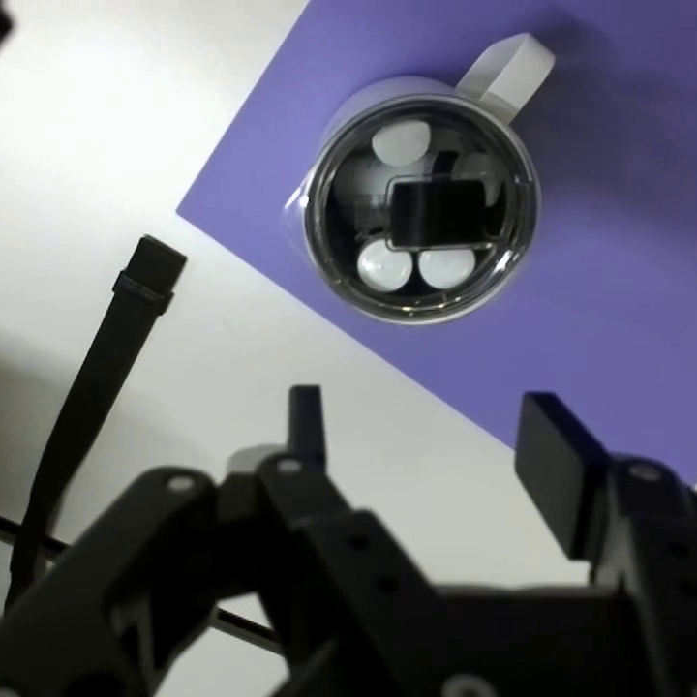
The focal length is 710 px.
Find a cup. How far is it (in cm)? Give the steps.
Location: (423, 187)
Edges: (305, 237), (530, 161)
Span in pixels = sqrt((530 - 305)^2 + (237 - 161)^2) = 237 px
Real span ≈ 8.7 cm
Depth = focal length * real span / span in pixels = 710 * 8.7 / 237 = 26.1 cm
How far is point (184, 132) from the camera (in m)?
0.352
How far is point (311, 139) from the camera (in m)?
0.348
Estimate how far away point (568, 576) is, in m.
0.454
